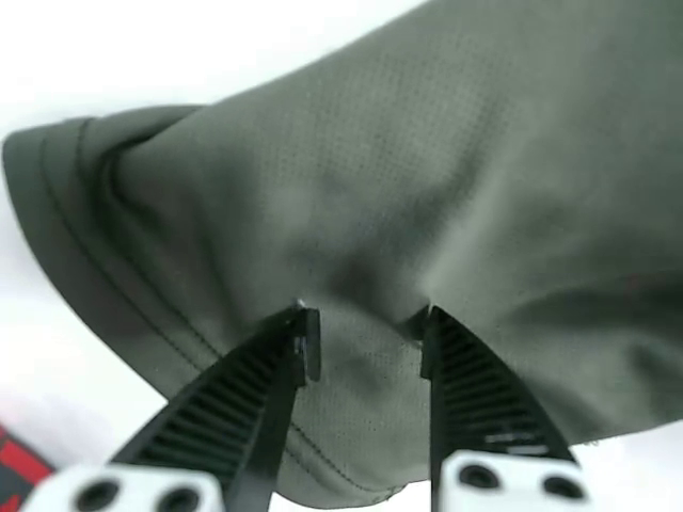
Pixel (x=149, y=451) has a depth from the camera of 3 inches.
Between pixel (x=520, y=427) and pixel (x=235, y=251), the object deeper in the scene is pixel (x=235, y=251).
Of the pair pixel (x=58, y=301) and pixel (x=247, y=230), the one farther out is pixel (x=58, y=301).
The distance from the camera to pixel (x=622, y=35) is 4 inches.
